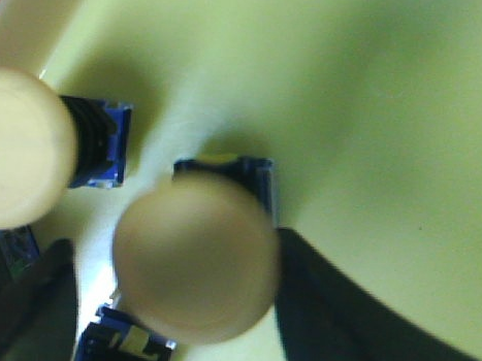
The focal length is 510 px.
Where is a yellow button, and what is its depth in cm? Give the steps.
Position in the image: (194, 258)
Edge pixels: (195, 173), (195, 345)
Apparent size = 345 - 173 = 172 px
Real size ≈ 3.7 cm
Distance = focal length × real size / apparent size = 510 × 3.7 / 172 = 11.0 cm
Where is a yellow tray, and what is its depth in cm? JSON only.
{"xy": [358, 34], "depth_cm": 17.8}
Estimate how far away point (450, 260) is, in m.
0.175
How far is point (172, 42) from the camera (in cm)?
18.9
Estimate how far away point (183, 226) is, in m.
0.110
